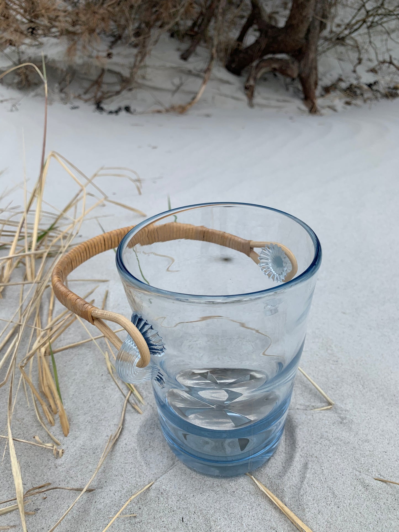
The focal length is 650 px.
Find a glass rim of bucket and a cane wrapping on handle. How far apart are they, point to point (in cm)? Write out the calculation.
Glass rim of bucket: at (216, 297), depth ~ 38.3 cm
Cane wrapping on handle: at (147, 239), depth ~ 48.2 cm
Offset across the image ~ 6.2 cm
Depth offset = 48.2 - 38.3 = 9.9 cm
Distance = sqrt(offset across the image**2 + depth offset**2) = sqrt(6.2**2 + 9.9**2) = 11.7 cm
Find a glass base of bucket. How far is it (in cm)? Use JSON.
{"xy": [224, 442], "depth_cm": 45.7}
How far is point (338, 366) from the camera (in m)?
0.577
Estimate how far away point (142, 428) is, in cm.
52.1
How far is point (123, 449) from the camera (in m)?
0.503
